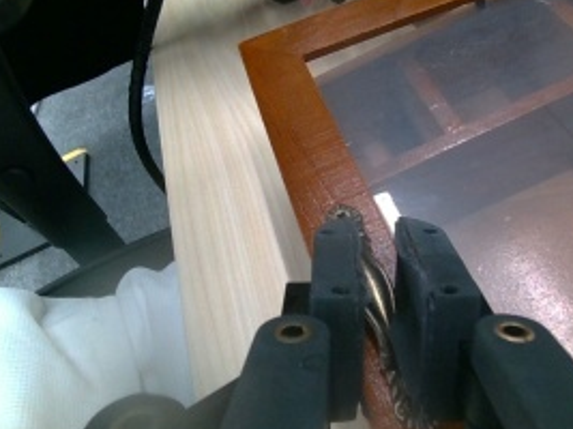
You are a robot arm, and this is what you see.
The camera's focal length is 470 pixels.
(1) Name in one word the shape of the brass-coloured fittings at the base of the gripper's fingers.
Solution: Round
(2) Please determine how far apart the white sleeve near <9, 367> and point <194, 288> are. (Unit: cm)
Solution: approximately 15.2 centimetres
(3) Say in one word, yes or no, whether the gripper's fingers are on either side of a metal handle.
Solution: Yes
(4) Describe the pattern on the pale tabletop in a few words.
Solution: light wood grain
